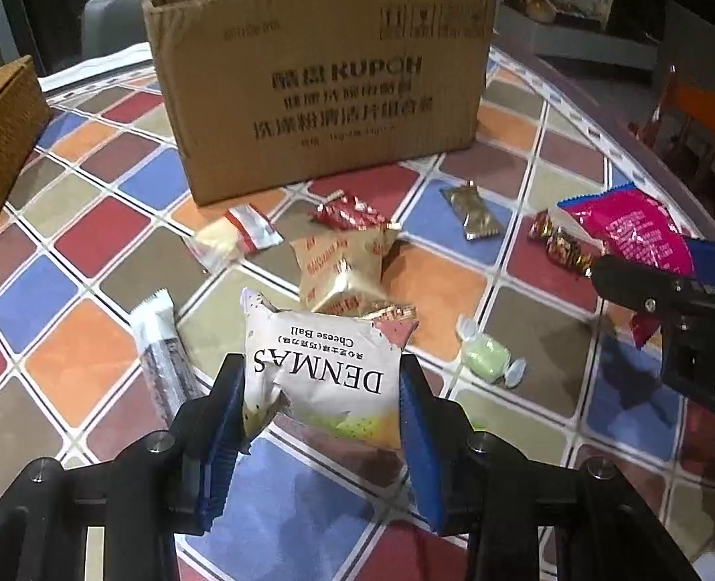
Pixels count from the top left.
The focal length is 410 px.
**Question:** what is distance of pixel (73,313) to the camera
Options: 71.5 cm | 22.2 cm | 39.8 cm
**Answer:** 22.2 cm

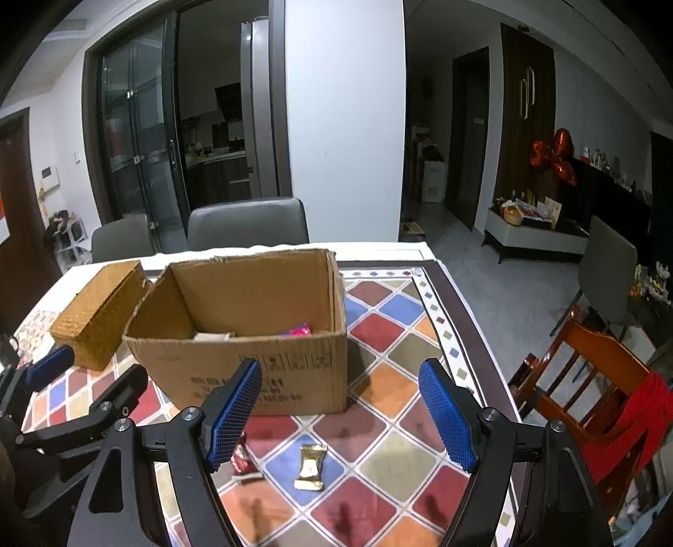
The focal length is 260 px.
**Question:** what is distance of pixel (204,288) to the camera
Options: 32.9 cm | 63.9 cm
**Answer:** 32.9 cm

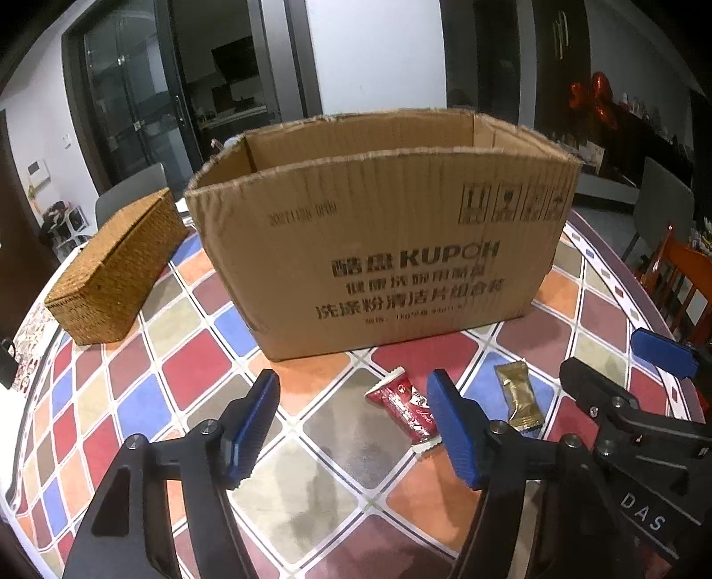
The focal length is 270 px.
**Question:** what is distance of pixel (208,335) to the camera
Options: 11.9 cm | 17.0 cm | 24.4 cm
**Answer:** 24.4 cm

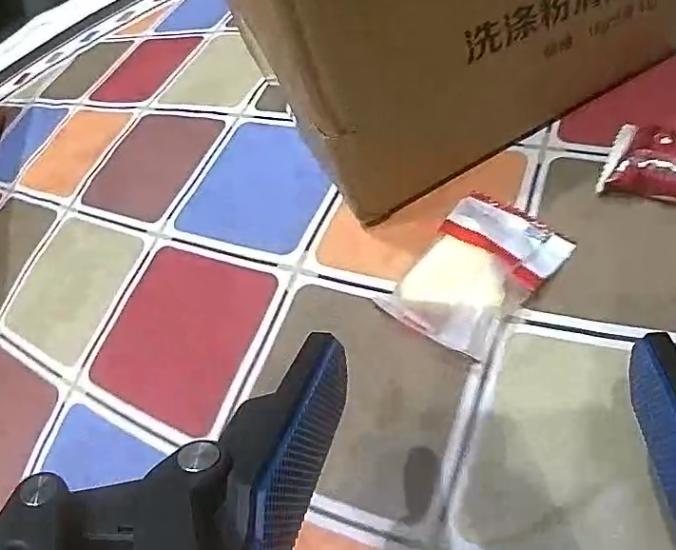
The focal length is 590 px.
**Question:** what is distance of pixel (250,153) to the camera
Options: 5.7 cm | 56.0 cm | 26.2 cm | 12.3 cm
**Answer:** 26.2 cm

